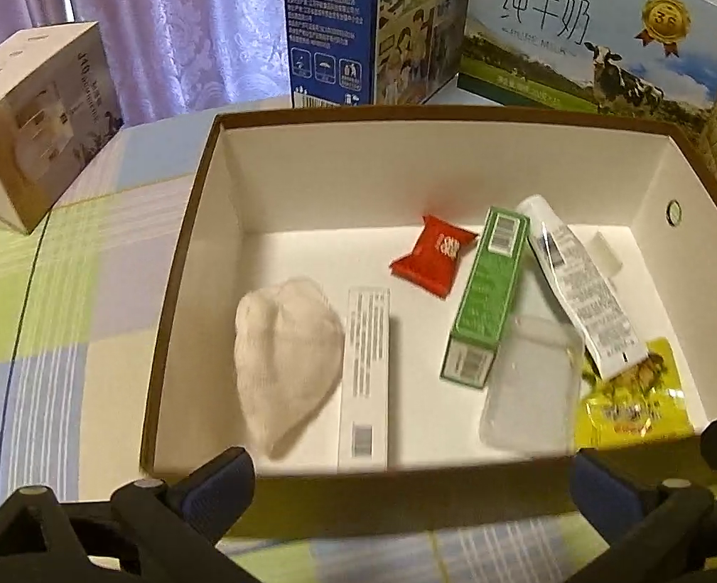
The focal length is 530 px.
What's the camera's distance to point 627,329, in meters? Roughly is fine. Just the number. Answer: 0.33
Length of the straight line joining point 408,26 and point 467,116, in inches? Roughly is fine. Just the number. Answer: 6
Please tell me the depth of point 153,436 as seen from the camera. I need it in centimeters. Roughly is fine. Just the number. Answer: 20
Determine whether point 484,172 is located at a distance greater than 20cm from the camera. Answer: yes
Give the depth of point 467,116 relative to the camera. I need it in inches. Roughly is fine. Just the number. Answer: 14
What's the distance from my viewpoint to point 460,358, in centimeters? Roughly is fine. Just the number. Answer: 32
